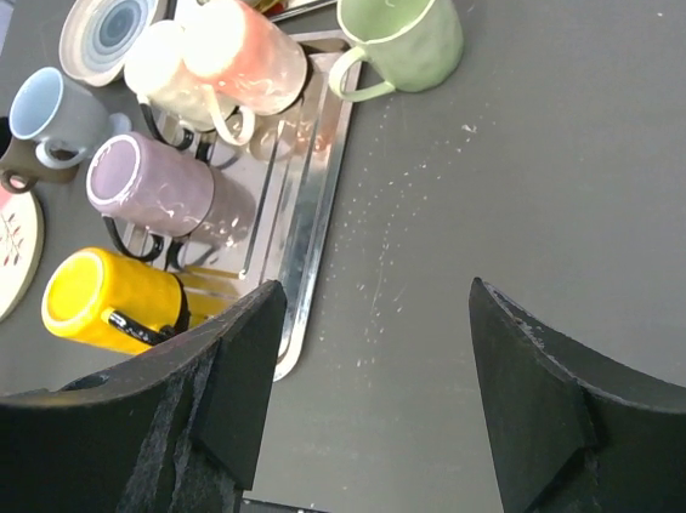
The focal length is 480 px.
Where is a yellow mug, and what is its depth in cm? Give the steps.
Pixel: (109, 301)
Endpoints: (111, 350), (135, 261)
Apparent span = √((135 − 111)² + (350 − 261)²) = 92 px
Actual span ≈ 8.4 cm
Distance from the camera = focal length × actual span ÷ apparent span = 480 × 8.4 ÷ 92 = 43.8 cm
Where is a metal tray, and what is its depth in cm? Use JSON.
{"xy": [289, 170], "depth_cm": 47.3}
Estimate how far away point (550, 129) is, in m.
0.380
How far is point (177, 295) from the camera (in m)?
0.476
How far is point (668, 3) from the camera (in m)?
0.369
